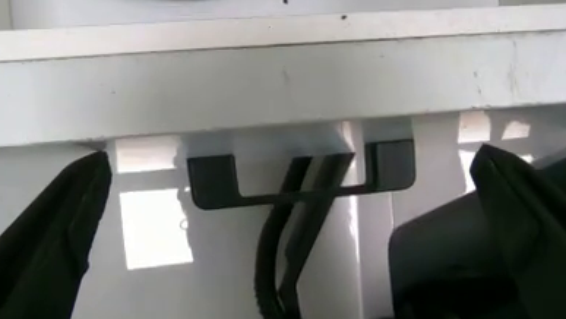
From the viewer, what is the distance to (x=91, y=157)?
0.12 metres

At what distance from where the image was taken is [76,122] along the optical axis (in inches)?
4.38

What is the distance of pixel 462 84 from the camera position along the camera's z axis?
12.7 cm

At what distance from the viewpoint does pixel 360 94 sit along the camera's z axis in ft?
0.40

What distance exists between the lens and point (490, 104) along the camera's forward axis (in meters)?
0.12

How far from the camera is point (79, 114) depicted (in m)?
0.11

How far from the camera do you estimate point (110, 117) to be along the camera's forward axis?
111 millimetres

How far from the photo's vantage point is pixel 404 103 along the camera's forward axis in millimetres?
121
